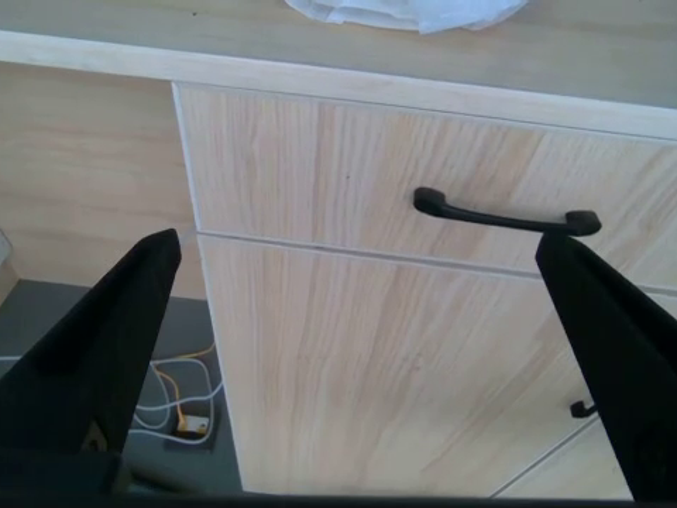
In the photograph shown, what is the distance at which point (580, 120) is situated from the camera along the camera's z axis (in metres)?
0.285

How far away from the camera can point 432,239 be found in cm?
37.4

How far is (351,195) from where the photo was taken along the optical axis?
0.349m

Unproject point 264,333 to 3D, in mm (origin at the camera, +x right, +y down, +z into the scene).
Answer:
(-81, 87, 501)

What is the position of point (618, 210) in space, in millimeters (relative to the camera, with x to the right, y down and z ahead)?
(202, -31, 337)

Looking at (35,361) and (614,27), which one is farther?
(614,27)

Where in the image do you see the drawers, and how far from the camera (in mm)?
(343, 155), 324 mm

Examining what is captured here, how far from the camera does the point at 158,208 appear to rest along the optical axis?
3.480ft

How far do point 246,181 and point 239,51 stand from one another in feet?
0.322

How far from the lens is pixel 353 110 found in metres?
0.298

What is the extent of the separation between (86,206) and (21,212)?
0.574ft

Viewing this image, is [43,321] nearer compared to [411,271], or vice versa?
[411,271]

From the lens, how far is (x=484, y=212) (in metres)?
0.349

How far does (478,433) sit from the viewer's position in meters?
0.631

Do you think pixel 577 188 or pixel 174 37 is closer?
pixel 174 37

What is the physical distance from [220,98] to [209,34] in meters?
0.038

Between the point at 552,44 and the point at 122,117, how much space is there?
0.823 meters

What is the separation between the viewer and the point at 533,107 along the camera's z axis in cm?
28.2
